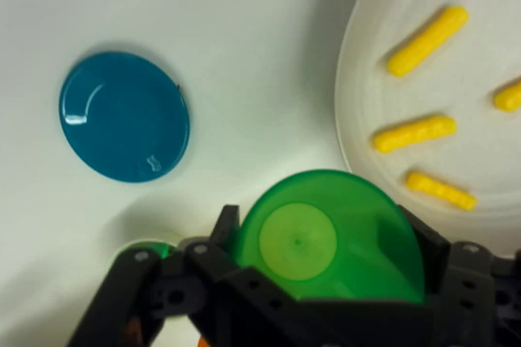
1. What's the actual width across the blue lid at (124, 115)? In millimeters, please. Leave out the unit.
99
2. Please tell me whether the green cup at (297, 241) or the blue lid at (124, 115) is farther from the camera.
blue lid
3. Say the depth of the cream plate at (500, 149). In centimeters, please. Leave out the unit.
25.4
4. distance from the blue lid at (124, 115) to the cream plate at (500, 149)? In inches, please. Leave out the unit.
10.8
